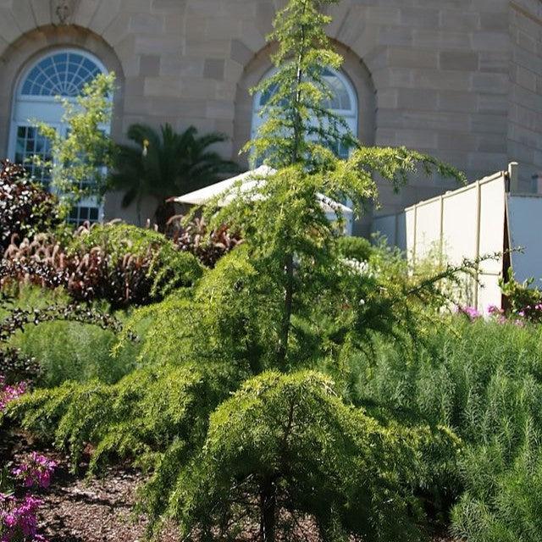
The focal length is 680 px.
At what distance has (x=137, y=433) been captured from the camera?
231 centimetres

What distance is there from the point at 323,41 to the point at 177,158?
14.2 m

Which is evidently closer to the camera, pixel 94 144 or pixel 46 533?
pixel 46 533

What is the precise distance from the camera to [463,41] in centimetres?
1756

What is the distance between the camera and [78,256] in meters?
8.57

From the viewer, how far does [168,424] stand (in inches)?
86.1

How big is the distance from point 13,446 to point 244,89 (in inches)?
585

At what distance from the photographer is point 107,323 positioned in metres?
3.99

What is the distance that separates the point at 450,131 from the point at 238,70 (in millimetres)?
5630

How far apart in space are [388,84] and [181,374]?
16.4 m

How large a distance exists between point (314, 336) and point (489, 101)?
54.3 feet

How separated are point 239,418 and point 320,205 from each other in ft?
3.10

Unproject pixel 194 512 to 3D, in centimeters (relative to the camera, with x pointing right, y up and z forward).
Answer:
(-24, -75, 211)

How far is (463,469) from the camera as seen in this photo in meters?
3.24

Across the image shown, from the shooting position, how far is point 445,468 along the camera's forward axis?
3.36m

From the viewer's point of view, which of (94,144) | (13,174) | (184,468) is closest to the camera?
(184,468)

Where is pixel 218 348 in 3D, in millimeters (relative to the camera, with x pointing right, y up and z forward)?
(-190, -278, 2443)

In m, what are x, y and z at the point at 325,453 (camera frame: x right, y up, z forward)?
(0.16, -0.53, 1.99)

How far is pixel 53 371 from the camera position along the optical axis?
4574 mm

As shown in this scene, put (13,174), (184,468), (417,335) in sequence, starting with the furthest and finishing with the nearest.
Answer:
(13,174) → (417,335) → (184,468)

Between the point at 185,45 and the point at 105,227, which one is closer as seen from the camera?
the point at 105,227

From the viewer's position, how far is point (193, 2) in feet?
57.5

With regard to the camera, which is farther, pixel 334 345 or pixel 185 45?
pixel 185 45
